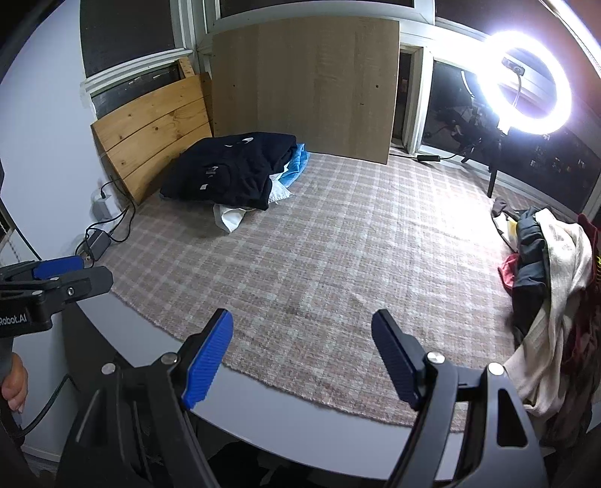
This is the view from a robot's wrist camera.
| Euclidean distance the checked rug seen at (319, 255) to the spot at (231, 70) (inches) | 24.2 |
| distant one of the spot at (231, 70), the spot at (358, 265) | spot at (231, 70) |
| real distance the spot at (177, 76) to the spot at (468, 95) (inches) | 36.2 |
| measured distance the spot at (416, 349) to the spot at (292, 83) (inches) | 25.2 |
| depth to the spot at (473, 197) (inches) | 17.5 |
| the checked rug seen at (319, 255) distance to camera (inches) | 14.1 |
| farther from lens, the spot at (416, 349) or the spot at (177, 76) | spot at (177, 76) |
